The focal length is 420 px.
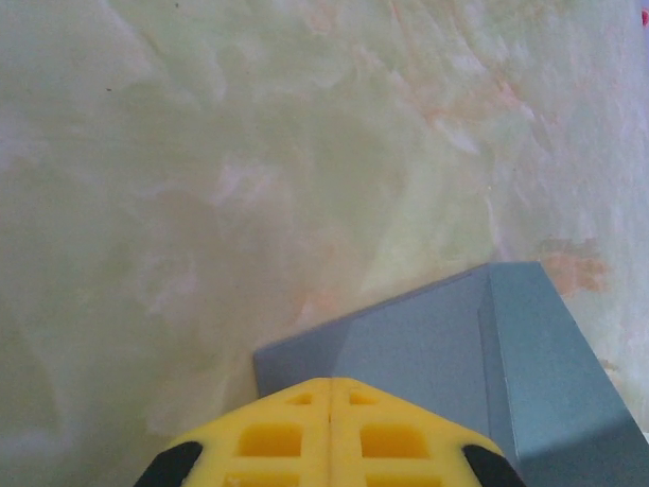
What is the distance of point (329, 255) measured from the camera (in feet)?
0.350

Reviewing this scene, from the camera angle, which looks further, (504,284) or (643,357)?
(643,357)

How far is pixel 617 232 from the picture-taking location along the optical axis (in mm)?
302

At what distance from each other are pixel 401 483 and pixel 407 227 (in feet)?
0.273

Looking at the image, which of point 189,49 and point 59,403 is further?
point 189,49

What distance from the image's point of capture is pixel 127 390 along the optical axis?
72 millimetres

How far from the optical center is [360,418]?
72 mm

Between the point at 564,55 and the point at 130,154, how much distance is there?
27.4 centimetres

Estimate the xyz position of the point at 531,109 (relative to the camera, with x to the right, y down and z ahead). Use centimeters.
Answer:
(10.5, -6.7, 20.9)

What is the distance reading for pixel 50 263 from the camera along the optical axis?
0.217 feet

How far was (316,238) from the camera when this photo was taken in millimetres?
105

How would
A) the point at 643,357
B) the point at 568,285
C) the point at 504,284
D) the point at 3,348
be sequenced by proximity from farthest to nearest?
the point at 643,357, the point at 568,285, the point at 504,284, the point at 3,348

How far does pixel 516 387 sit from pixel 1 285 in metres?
0.153

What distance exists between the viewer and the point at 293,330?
0.319 feet

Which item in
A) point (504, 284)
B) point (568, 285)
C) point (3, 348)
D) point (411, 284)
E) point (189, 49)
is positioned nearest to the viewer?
point (3, 348)

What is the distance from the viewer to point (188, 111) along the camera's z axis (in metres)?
0.084

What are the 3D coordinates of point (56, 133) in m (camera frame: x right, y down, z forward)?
(-0.044, -0.018, 0.068)

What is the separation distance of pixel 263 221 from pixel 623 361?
30.0cm

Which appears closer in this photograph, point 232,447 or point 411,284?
point 232,447

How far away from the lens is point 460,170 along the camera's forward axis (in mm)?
156

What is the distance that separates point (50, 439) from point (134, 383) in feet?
0.046

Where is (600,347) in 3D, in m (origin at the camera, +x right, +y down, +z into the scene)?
(0.169, 0.064, 0.252)
